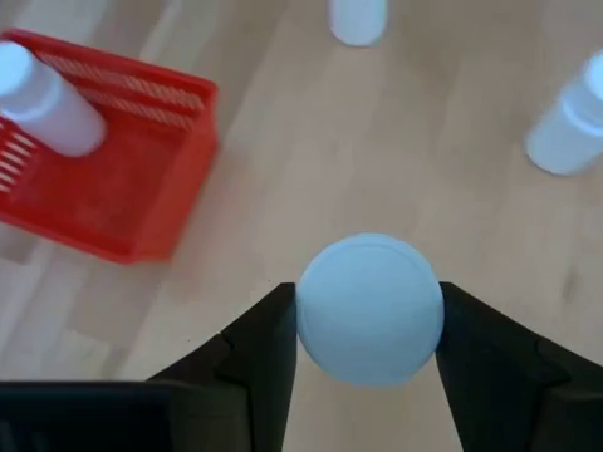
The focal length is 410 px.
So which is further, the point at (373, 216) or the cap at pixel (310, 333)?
The point at (373, 216)
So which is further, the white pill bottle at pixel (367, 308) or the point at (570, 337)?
The point at (570, 337)
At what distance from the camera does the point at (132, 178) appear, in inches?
10.9 in
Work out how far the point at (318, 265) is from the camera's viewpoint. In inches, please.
3.6 in
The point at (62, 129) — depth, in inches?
10.2 in
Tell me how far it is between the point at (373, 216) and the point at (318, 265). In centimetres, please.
16.7 cm
